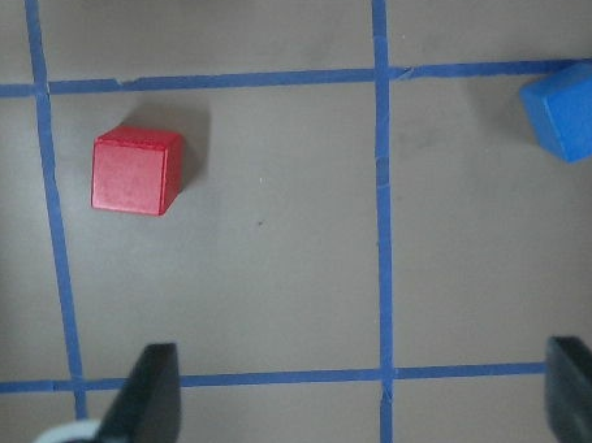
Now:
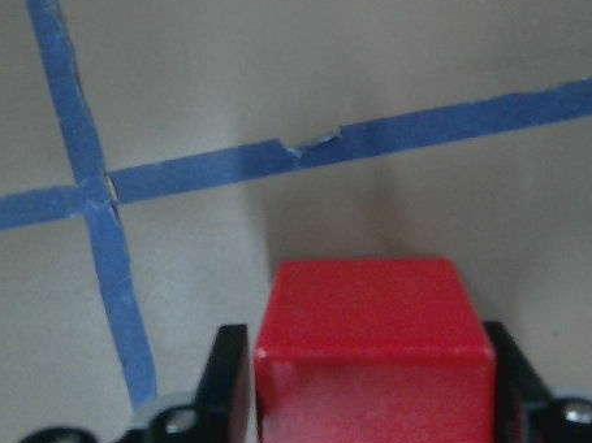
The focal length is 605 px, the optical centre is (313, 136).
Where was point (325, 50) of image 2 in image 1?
[137, 48]
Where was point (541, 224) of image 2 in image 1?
[210, 125]
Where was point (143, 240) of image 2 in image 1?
[58, 110]
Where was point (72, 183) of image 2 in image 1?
[33, 83]
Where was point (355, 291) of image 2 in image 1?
[131, 134]
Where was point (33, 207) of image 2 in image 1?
[15, 90]
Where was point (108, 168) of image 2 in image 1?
[48, 79]
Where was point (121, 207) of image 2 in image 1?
[51, 96]
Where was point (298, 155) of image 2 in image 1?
[122, 85]
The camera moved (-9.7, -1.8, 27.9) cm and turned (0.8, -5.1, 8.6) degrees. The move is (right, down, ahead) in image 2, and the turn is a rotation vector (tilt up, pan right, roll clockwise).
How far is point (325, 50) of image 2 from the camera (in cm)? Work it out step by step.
In image 1: (137, 48)
Lens distortion: small
With the camera's turn undone = (137, 48) rotated by (-0.8, 5.1, -8.6) degrees = (184, 81)
Parallax in x = 184 - 325 = -141 px
Pixels from centre = 184 - 313 = -129 px
Depth = (focal length * move right - pixels from centre * move ahead) / parallax = (605 * (-9.7) - (-129) * 27.9) / (-141) = (-5868.5 - (-3599.1)) / (-141) = -2269.4 / (-141) = 16.1 cm
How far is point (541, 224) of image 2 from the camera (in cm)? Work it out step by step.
In image 1: (210, 125)
Lens distortion: small
With the camera's turn undone = (210, 125) rotated by (-0.8, 5.1, -8.6) degrees = (265, 145)
Parallax in x = 265 - 541 = -276 px
Pixels from centre = 265 - 313 = -48 px
Depth = (focal length * move right - pixels from centre * move ahead) / parallax = (605 * (-9.7) - (-48) * 27.9) / (-276) = (-5868.5 - (-1339.2)) / (-276) = -4529.3 / (-276) = 16.4 cm
